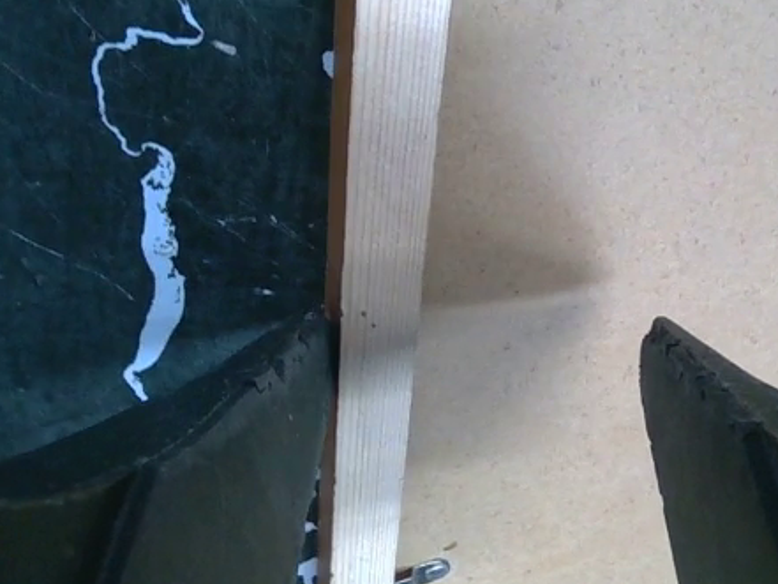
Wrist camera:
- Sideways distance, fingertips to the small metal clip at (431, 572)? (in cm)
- left: 1.5 cm
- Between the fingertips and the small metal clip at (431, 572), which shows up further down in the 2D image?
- the small metal clip at (431, 572)
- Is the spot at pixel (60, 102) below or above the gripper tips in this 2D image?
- above
